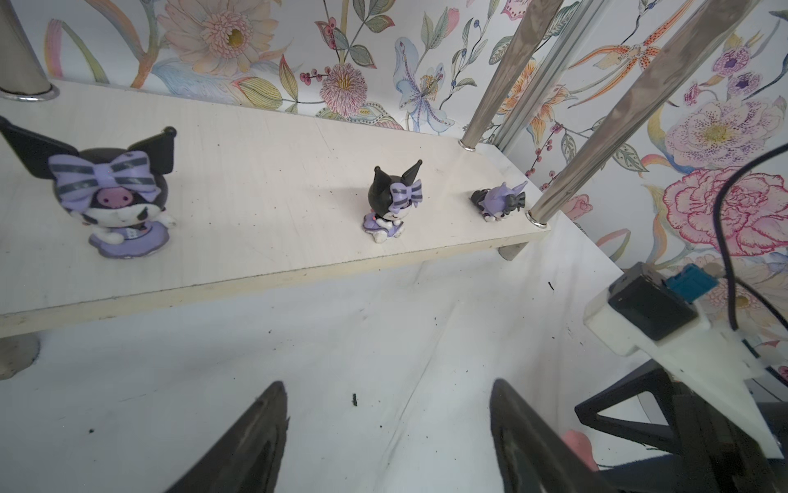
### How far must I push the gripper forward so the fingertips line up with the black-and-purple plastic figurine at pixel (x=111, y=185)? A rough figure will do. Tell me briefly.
Roughly 5cm.

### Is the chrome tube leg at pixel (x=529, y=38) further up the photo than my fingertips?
Yes.

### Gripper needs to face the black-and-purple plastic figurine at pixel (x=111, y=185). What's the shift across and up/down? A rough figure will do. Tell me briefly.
Adjust 12cm left and 5cm up.

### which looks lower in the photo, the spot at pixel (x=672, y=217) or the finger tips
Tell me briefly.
In the photo, the finger tips appear lower than the spot at pixel (x=672, y=217).

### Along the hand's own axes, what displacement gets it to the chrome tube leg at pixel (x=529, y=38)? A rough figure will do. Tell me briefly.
You'd move 18cm right, 14cm up and 35cm forward.

